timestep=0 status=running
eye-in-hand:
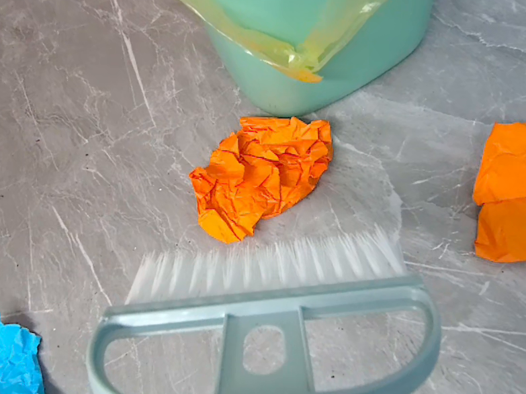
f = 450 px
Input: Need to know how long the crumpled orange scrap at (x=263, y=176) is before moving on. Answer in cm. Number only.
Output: 11.7
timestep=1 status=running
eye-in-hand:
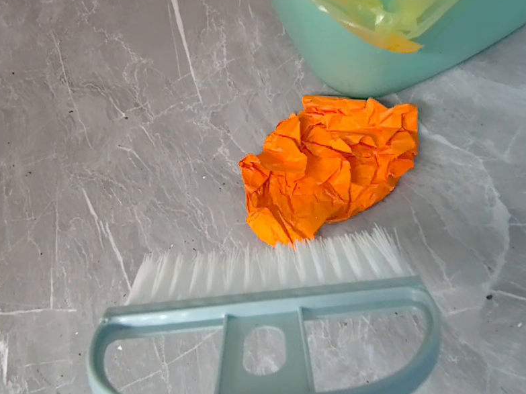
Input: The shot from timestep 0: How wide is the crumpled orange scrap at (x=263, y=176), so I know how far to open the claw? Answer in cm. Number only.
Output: 8.1
